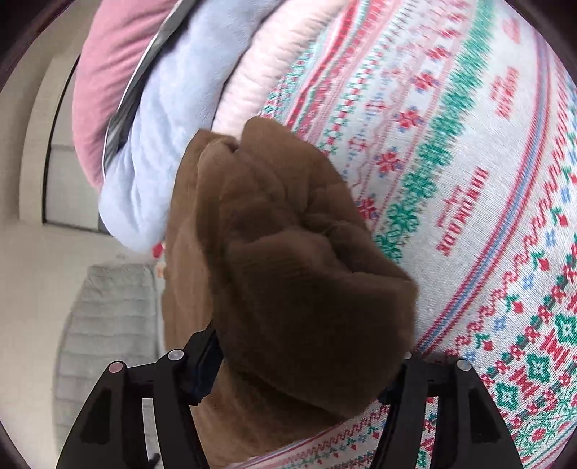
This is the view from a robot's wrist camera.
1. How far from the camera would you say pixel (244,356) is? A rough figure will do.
roughly 8 cm
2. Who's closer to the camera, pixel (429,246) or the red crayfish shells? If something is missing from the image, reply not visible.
not visible
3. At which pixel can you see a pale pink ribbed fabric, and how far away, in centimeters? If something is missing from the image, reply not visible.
(267,61), 21 cm
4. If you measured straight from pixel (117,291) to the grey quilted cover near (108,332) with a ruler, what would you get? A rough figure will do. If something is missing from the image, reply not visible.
roughly 36 cm
